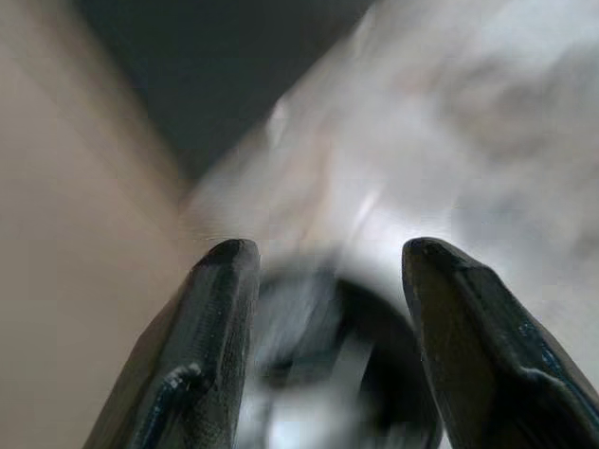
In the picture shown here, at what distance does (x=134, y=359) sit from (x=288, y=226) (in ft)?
2.528

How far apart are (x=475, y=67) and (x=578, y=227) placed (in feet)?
1.444

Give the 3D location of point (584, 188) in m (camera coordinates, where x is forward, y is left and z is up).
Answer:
(0.832, -0.615, 0.079)

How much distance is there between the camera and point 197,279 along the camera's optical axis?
0.072 metres

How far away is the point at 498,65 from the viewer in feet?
3.058

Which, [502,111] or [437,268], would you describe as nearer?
[437,268]

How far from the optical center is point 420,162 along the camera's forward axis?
34.20 inches

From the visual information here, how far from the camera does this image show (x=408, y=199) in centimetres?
84.2

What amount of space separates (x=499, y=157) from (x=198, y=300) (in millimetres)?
934

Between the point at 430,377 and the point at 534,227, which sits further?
the point at 534,227

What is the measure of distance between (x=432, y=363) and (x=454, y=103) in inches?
37.46

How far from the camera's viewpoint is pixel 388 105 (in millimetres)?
925

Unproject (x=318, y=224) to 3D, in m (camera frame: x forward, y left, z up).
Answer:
(0.831, -0.040, -0.001)

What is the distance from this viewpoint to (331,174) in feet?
2.866

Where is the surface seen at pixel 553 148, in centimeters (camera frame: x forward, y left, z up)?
(85.8, -56.7, 17.0)

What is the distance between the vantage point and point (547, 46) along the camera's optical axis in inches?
36.74

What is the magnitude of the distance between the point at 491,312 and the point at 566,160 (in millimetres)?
973

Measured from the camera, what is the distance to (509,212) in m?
0.827

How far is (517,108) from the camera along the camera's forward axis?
2.934 feet

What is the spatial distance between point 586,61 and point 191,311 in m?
1.165

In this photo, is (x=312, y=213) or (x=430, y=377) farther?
(x=312, y=213)
